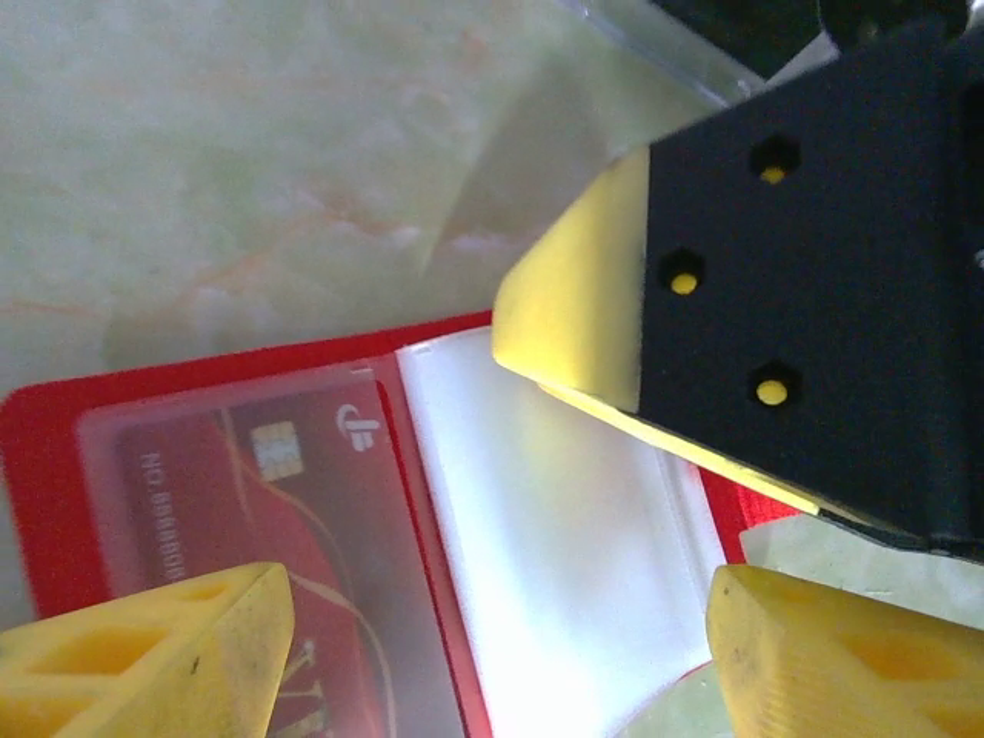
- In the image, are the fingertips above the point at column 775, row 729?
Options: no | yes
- yes
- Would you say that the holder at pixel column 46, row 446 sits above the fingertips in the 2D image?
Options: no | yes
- yes
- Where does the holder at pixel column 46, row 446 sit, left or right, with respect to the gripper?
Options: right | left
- left
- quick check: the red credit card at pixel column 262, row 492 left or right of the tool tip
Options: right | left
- left
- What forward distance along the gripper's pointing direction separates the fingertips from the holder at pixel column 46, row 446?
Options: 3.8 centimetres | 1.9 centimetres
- 1.9 centimetres
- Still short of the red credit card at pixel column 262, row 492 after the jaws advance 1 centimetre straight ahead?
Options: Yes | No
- Yes
